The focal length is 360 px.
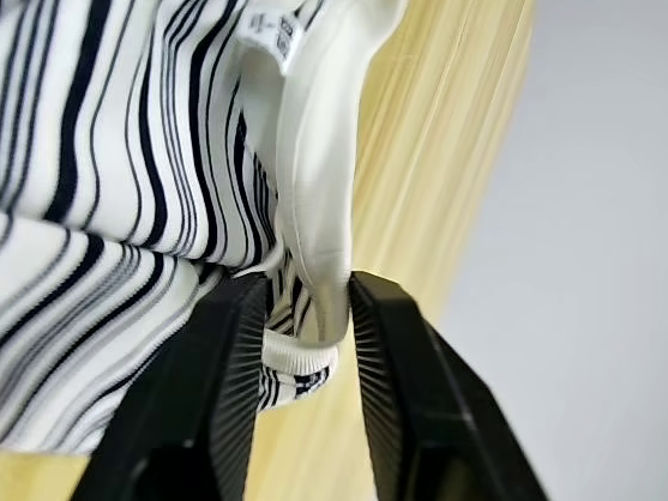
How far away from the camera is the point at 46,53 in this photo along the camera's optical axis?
0.077 metres

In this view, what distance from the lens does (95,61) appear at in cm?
8.2

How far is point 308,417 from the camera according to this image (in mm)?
270

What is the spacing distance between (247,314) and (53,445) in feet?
0.218

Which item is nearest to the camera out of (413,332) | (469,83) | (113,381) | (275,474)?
(413,332)

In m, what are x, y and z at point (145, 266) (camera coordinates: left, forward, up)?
(0.048, 0.090, -0.004)

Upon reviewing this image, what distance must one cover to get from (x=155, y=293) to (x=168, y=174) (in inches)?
1.24

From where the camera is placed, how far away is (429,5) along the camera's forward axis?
265 millimetres

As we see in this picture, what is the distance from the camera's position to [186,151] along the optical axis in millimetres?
99

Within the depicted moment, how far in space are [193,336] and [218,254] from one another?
0.046 meters

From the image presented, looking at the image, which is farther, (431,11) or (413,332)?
(431,11)

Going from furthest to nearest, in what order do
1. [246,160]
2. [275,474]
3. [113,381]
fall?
[275,474]
[246,160]
[113,381]

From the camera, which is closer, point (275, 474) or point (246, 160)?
point (246, 160)

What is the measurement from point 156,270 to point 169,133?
36 millimetres

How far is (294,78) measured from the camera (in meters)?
0.104

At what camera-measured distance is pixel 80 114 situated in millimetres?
82

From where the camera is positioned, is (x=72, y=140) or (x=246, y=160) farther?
(x=246, y=160)

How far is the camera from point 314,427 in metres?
0.286

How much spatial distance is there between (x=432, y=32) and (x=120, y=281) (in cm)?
28.8

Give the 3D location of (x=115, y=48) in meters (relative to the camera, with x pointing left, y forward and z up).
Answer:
(0.051, 0.084, 0.048)

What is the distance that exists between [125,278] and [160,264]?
10 millimetres

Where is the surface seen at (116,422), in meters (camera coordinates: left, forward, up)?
(0.035, 0.056, -0.028)

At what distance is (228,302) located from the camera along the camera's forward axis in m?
0.077
